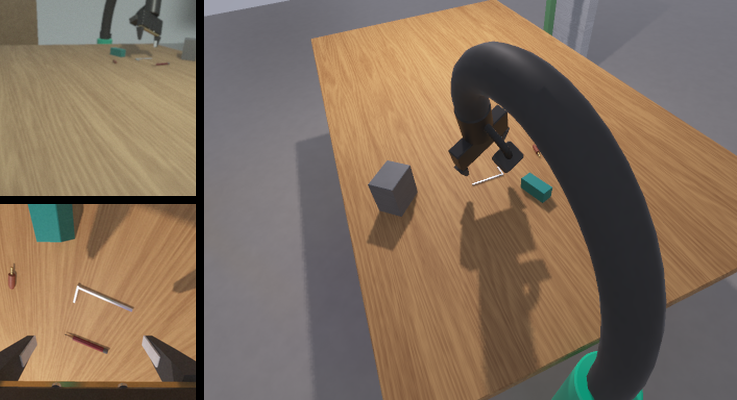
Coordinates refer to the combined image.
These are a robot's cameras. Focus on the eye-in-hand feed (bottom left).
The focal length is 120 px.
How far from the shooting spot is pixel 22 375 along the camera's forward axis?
0.469 m

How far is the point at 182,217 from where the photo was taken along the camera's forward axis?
9.8cm

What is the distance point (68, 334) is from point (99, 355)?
0.074m

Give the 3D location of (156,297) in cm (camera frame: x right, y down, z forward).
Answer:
(6.6, -0.6, 13.8)

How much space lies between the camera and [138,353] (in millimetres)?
196

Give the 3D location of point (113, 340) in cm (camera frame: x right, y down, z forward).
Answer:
(2.6, 6.4, 19.5)

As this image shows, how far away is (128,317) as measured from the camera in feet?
0.535

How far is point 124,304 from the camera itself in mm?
153

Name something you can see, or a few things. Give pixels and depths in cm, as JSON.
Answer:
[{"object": "plug", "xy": [11, 279], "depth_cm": 17.1}, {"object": "hex key", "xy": [99, 296], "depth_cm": 15.2}, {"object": "pencil", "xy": [88, 344], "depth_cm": 20.9}]

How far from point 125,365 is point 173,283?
172mm

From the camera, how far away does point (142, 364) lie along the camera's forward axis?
208mm

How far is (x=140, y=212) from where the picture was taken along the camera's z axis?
0.102m

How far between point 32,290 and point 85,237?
0.406 feet

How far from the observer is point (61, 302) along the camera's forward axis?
181 mm

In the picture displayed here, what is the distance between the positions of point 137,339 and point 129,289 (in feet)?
0.284
